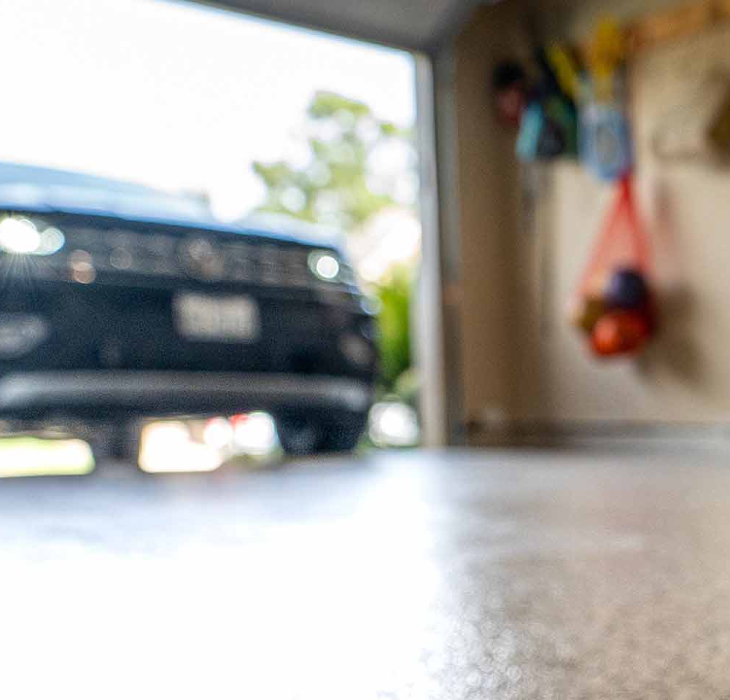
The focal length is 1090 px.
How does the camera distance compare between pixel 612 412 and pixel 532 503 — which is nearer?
pixel 532 503

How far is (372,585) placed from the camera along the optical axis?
1255 millimetres

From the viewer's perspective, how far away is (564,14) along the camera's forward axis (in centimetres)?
611

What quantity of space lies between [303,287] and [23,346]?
1.04 m

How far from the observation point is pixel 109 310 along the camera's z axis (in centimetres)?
344

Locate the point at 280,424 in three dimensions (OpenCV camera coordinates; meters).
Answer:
(-0.34, 0.30, 4.39)

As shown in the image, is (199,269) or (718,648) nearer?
(718,648)

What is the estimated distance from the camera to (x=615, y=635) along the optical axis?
0.96 m

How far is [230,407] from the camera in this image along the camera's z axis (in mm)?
3706

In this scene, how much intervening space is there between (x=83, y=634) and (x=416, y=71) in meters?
5.70

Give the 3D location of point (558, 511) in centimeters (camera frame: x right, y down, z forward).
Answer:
(38, 32, 214)

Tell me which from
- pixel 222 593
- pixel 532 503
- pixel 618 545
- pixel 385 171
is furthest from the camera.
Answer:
pixel 385 171

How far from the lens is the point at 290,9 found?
5.58 metres

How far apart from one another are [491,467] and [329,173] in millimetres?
10048

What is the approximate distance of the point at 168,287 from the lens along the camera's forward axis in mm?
3580

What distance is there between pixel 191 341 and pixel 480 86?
3.44m

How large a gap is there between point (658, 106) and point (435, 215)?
140cm

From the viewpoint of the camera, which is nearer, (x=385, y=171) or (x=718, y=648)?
(x=718, y=648)

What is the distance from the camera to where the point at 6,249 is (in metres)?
3.36

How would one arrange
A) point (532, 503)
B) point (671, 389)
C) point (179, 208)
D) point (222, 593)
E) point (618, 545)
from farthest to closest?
point (671, 389) > point (179, 208) > point (532, 503) > point (618, 545) > point (222, 593)

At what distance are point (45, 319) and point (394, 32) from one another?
3.34 meters

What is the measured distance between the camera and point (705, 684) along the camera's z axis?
2.56ft

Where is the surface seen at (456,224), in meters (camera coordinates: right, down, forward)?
(0.52, -0.72, 6.23)
